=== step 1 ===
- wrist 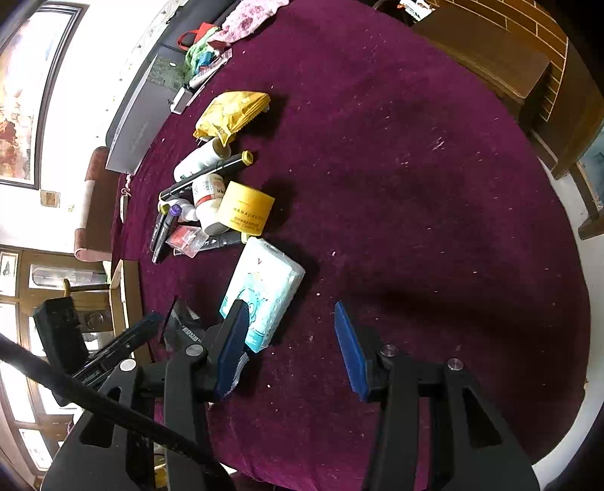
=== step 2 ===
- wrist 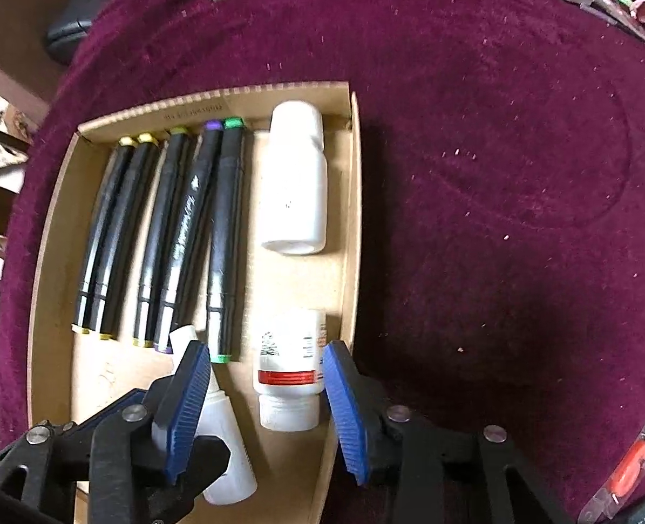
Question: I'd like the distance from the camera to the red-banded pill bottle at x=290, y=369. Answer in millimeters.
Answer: 146 mm

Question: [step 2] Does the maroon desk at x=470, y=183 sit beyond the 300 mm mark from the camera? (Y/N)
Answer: N

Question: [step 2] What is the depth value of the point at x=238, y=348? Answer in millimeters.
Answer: 178 mm

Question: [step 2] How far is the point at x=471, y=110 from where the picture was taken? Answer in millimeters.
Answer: 191 mm

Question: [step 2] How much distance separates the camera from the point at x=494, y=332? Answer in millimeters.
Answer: 167 mm

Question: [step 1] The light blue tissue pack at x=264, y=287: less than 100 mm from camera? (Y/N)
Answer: N

